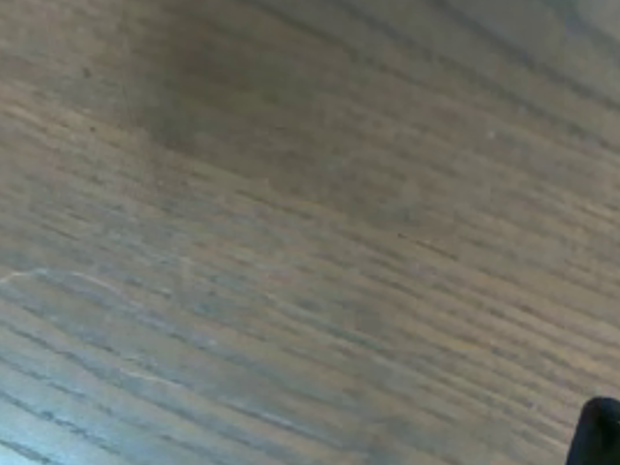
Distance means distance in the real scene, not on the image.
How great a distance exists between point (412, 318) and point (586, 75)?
0.332 ft

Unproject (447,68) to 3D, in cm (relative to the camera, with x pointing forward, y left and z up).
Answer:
(25.8, -4.5, 5.5)

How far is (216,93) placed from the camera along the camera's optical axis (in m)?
0.24

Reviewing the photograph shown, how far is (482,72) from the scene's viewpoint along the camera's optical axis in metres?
0.26

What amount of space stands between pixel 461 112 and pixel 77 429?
16.2 centimetres

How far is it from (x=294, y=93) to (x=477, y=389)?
113mm

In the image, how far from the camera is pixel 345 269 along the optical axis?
0.822 ft

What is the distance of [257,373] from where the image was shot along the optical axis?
245mm

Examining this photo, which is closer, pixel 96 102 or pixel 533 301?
pixel 96 102

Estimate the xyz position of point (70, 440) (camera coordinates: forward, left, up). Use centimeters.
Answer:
(23.5, 7.6, -6.6)

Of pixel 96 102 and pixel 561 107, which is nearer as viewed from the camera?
pixel 96 102

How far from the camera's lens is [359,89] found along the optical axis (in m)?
0.25

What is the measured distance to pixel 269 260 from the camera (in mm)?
247

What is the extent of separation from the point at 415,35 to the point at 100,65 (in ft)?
0.35

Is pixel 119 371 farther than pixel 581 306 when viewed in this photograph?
No

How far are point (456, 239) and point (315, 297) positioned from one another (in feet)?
0.17

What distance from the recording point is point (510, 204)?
0.853 ft

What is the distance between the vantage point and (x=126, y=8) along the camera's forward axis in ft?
0.79

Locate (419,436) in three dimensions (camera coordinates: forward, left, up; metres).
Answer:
(0.253, -0.034, -0.065)

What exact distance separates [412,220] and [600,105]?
0.08 meters

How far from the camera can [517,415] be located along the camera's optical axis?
25.8 centimetres
